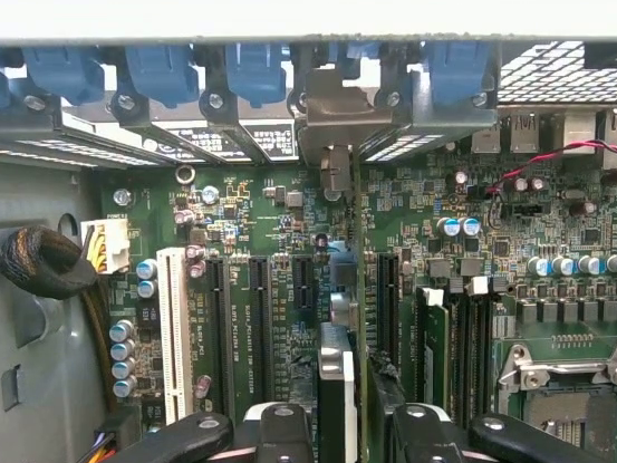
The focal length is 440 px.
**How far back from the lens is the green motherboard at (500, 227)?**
Maybe 213 millimeters.

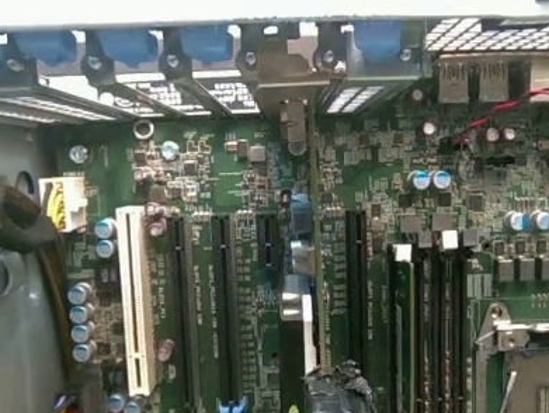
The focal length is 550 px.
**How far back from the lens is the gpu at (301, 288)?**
Maybe 199 millimeters.

